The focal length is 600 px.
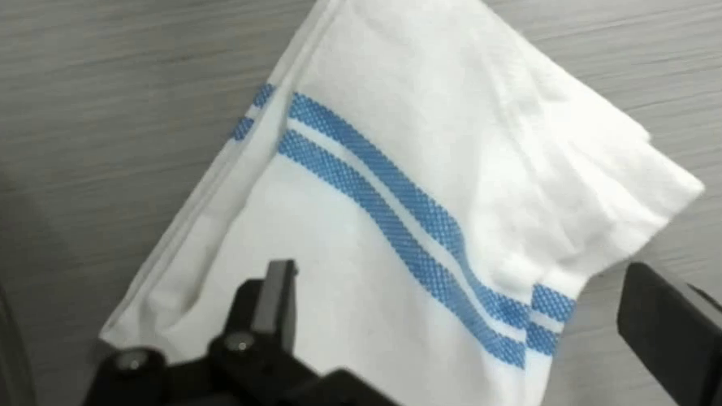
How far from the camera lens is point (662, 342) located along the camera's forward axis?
142mm

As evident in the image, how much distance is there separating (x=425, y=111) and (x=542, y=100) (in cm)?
4.4

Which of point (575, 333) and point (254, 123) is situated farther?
point (575, 333)

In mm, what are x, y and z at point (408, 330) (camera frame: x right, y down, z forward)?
(17, 45, 210)

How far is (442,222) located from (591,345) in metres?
0.090

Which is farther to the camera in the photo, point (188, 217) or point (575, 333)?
point (575, 333)

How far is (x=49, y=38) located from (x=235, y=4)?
67 millimetres

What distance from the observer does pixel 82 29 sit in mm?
212

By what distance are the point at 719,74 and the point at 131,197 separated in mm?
232

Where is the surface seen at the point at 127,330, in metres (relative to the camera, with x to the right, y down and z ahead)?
(-0.086, 0.047, 0.216)

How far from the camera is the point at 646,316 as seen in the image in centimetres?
15.0

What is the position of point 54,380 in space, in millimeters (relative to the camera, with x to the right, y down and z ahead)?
(-117, 68, 222)

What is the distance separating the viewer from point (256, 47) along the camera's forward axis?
219 mm

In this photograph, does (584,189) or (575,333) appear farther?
(575,333)

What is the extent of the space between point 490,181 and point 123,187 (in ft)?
0.438

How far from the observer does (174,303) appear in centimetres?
21.2

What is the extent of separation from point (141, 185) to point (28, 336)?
7.2 centimetres

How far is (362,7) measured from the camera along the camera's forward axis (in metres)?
0.205

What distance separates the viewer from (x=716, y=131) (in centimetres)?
24.1

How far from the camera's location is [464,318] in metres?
0.209

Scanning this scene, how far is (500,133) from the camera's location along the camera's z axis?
21.2 centimetres
